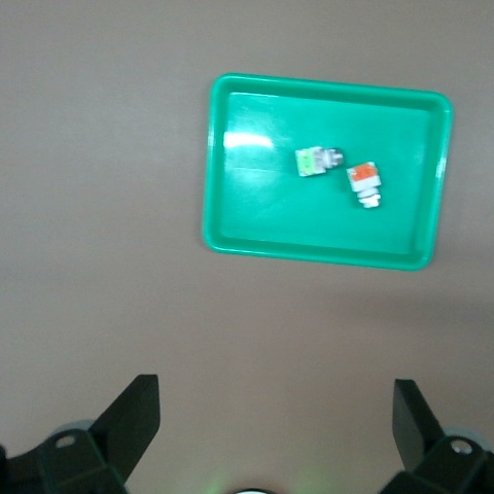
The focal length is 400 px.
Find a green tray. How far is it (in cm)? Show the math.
Position in the image: (265, 210)
Edge pixels: (207, 161), (441, 183)
Size in pixels = sqrt((441 - 207)**2 + (183 - 161)**2) = 235 px
Actual size ~ 33.6 cm
Distance = focal length * actual size / size in pixels = 400 * 33.6 / 235 = 57.2 cm
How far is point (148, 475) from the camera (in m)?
0.681
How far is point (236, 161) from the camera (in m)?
0.588
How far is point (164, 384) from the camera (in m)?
0.650
